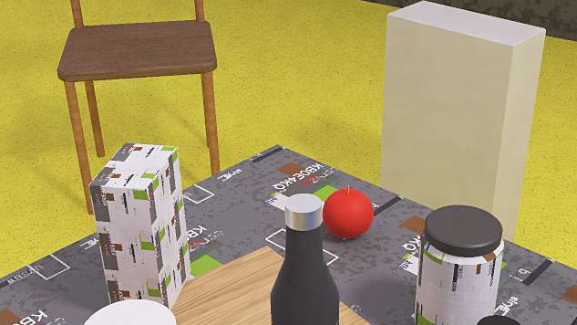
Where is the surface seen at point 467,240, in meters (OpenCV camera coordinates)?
(0.175, 0.076, 0.721)

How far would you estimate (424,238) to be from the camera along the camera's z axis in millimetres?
755

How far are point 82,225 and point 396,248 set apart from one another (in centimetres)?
150.8

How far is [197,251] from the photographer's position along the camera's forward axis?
950 mm

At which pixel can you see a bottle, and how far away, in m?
(304, 318), 0.617 m

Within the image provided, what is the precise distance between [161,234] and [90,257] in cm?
19.0

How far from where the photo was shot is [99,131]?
8.508 feet

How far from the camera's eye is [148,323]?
64.6cm

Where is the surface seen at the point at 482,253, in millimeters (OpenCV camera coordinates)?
(190, 89, 719)

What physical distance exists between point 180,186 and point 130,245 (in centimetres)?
9.5

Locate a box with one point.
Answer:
(141, 224)

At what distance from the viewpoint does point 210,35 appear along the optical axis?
2.35m

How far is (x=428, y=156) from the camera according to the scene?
1.99 metres

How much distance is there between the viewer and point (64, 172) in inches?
100.10

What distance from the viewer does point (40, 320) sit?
84.1 cm
